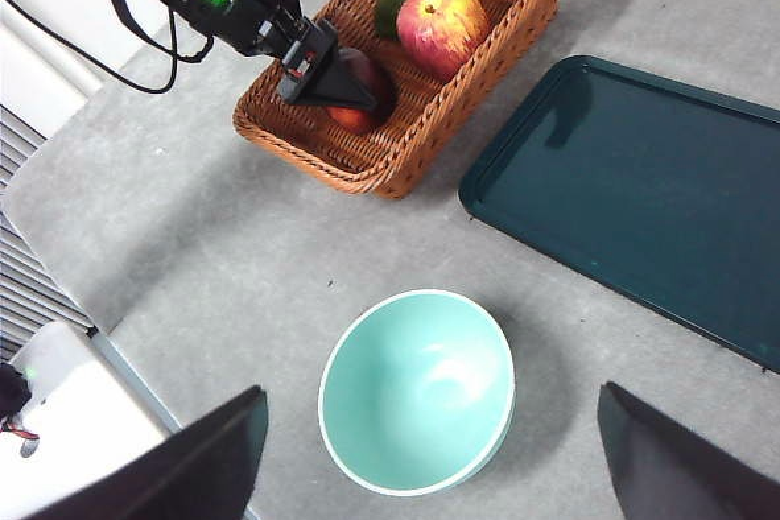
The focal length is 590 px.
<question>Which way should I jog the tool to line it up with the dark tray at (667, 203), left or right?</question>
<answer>Easy: right.</answer>
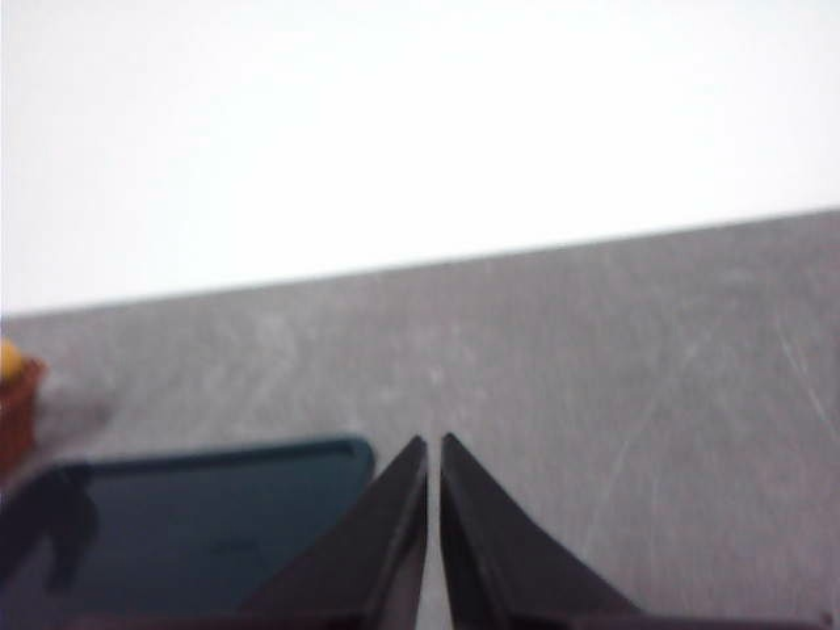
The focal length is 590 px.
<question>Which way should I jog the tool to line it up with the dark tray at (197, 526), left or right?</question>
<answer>Easy: left.</answer>
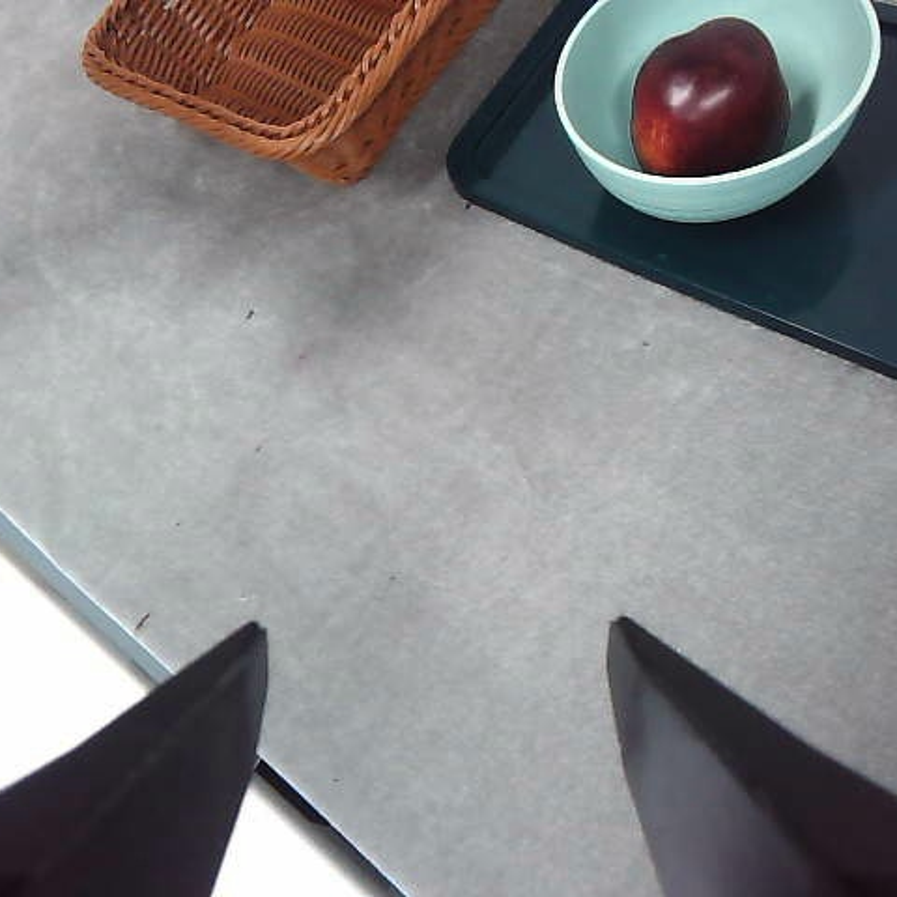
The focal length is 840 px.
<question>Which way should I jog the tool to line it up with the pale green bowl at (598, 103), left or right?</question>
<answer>Easy: right.</answer>
